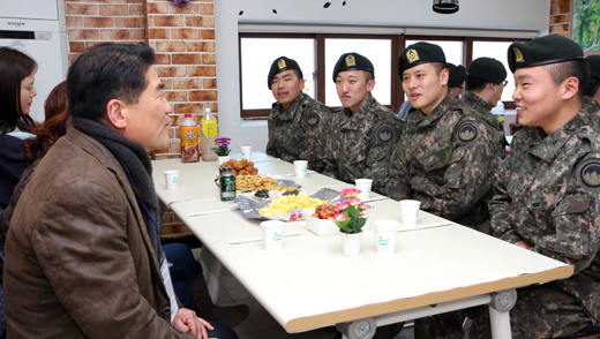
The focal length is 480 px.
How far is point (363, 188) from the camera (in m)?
2.17
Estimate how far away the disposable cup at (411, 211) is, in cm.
178.8
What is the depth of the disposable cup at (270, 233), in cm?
154.0
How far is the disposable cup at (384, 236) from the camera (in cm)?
147.0
